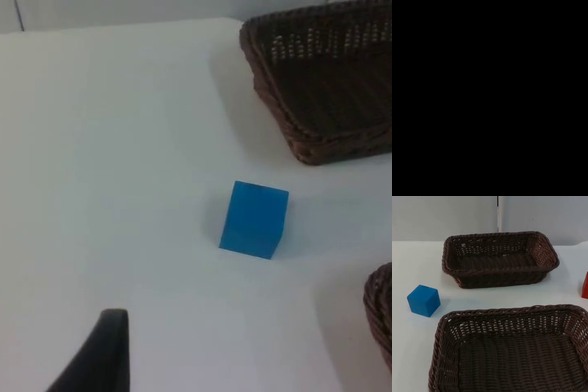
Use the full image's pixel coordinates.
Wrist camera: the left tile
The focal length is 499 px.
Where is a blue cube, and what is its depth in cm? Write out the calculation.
Location: (254, 219)
Endpoints: (247, 254), (263, 186)
Apparent size = √((263 - 247)² + (254 - 186)²) = 70 px
Physical size ≈ 6.6 cm
Distance from the camera = focal length · physical size / apparent size = 499 · 6.6 / 70 = 47.0 cm
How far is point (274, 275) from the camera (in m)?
0.466
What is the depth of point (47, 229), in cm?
49.7
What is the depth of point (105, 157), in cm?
54.5
